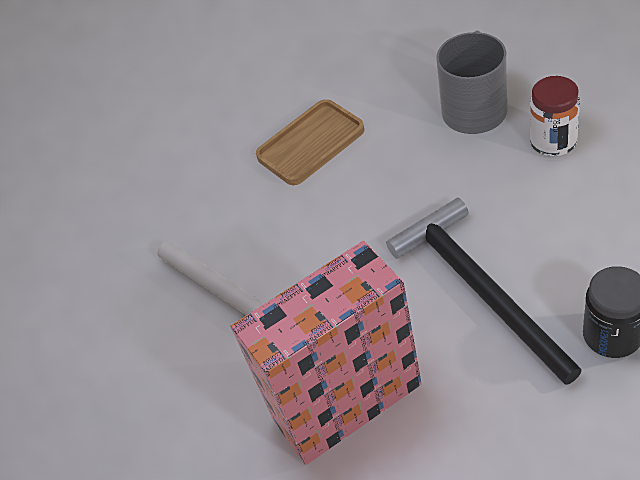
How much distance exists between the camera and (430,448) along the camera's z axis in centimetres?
101.2

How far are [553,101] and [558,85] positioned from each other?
29 millimetres

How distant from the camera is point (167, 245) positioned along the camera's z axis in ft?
4.016

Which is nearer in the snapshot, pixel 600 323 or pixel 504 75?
pixel 600 323

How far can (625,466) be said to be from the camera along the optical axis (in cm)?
96.3

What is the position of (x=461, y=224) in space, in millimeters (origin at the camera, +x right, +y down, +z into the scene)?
(182, -20, 1194)

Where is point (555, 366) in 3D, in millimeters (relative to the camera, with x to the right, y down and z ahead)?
(259, 139, 1024)

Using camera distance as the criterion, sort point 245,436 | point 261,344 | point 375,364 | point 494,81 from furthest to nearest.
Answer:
point 494,81
point 245,436
point 375,364
point 261,344

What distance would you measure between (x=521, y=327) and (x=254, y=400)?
0.320m

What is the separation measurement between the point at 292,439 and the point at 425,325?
22.5cm

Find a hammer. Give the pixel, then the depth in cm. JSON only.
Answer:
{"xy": [482, 284], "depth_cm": 110.2}

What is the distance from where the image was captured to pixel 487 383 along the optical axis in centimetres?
104.9

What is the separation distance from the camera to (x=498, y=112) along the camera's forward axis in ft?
4.167

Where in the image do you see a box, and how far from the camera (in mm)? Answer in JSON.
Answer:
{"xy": [332, 350], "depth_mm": 908}

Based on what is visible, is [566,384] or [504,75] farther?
[504,75]

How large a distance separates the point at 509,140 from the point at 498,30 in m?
0.230

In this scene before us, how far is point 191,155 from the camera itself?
1357mm

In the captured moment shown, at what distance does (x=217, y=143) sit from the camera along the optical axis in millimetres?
1363

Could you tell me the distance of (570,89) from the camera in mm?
1175
